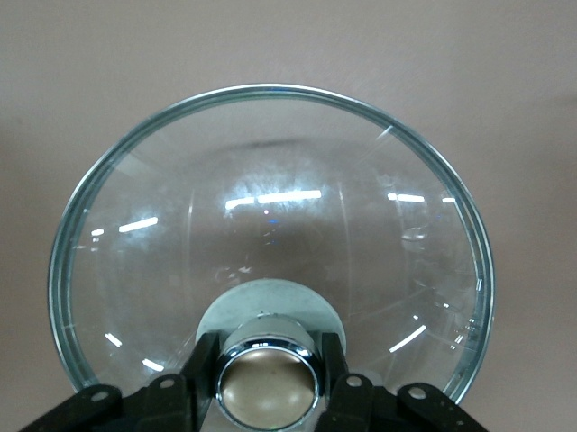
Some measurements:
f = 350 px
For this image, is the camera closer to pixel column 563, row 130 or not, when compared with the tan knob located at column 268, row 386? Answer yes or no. no
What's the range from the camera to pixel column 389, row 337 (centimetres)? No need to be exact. Around 26 centimetres.
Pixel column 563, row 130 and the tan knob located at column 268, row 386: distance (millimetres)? Looks like 273 millimetres.
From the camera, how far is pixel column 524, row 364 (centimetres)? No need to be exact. 28 centimetres from the camera.
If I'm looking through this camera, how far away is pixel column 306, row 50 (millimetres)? Close to 249 millimetres.
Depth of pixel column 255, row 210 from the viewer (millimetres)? Looks like 253 millimetres.
